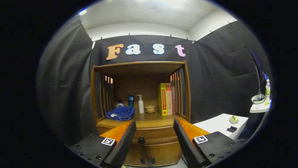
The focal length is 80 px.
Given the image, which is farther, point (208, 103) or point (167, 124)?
point (208, 103)

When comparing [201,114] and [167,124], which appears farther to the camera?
[201,114]

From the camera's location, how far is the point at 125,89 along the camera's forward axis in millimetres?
836

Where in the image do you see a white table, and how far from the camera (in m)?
(217,125), 0.402 m

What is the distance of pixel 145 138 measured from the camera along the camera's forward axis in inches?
14.06

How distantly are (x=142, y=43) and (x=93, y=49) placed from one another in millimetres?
1147

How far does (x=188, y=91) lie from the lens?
440mm

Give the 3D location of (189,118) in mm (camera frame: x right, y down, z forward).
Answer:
(235, 230, 399)

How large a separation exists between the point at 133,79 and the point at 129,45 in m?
1.08

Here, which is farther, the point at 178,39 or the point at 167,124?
the point at 178,39

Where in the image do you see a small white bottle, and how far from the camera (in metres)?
(120, 103), 0.751 metres

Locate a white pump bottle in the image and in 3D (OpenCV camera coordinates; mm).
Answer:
(141,103), at (-79, 217, 753)

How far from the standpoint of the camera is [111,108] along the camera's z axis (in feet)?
2.17

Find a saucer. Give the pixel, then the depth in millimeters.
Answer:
(150, 112), 698 millimeters

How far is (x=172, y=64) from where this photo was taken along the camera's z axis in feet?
1.70

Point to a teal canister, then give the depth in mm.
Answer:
(131, 101), 755 mm

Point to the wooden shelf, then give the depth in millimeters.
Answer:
(139, 66), 528 millimeters

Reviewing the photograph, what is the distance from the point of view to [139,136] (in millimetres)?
359

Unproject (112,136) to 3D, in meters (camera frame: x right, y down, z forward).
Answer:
(-0.050, 0.076, 0.078)

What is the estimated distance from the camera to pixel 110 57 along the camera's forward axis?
4.616ft

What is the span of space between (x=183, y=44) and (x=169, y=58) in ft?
2.21

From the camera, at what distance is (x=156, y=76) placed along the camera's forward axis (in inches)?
34.09

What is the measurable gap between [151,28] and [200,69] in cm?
177.9
